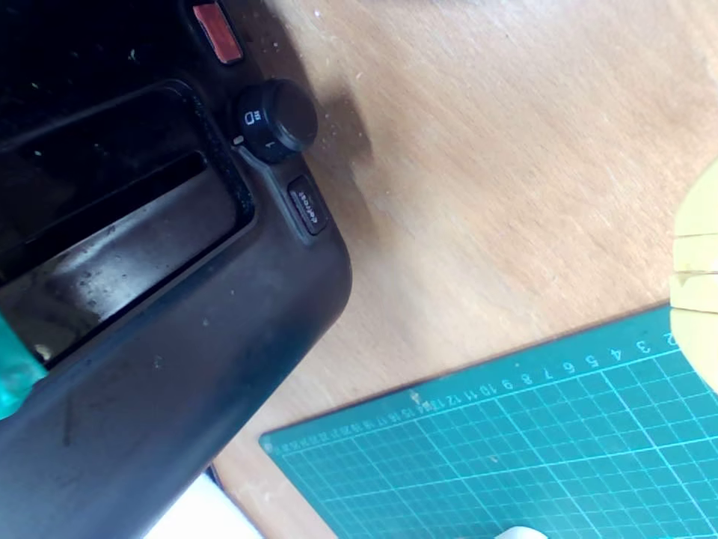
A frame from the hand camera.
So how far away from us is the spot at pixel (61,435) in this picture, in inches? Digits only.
7.1
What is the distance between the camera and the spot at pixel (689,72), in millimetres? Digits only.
227
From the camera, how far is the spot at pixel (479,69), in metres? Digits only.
0.267
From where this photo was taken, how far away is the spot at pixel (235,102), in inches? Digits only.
10.4
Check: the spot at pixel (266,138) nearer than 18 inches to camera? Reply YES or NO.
YES
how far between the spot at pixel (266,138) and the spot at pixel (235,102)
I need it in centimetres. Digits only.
2.3
